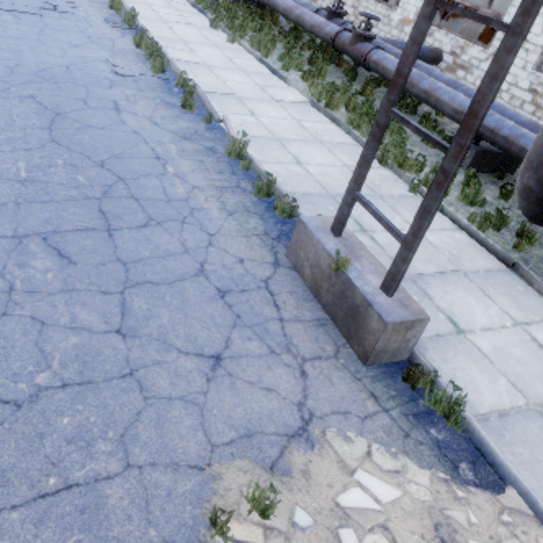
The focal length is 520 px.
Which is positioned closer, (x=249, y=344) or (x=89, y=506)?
(x=89, y=506)

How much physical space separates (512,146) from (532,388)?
5.79m

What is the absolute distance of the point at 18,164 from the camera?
640cm

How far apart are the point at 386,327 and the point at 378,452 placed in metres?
1.09

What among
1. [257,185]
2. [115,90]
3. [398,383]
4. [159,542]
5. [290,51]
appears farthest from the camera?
[290,51]

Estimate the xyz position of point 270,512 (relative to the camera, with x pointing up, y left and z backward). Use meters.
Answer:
(-1.55, 0.02, -3.84)

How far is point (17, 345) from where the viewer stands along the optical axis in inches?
172

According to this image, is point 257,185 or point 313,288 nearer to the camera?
point 313,288

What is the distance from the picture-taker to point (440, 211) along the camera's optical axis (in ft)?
29.7

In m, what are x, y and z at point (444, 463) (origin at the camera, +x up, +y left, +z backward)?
(-1.55, -1.43, -4.86)

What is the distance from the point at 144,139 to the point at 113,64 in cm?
332

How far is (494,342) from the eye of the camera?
649 cm

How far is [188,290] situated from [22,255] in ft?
5.64

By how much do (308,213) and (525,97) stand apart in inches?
405

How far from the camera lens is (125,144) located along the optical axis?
7.66 m

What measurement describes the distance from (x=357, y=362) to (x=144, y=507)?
2520 millimetres

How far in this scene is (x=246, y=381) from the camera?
485 centimetres

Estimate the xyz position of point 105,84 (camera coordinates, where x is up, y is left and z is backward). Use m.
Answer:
(3.59, 3.18, -9.36)

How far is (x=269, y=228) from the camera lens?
700cm

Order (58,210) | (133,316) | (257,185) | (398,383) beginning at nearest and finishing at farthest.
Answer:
(133,316) → (398,383) → (58,210) → (257,185)

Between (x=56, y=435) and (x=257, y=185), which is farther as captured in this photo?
(x=257, y=185)

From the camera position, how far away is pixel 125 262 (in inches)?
219

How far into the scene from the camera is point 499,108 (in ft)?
37.7
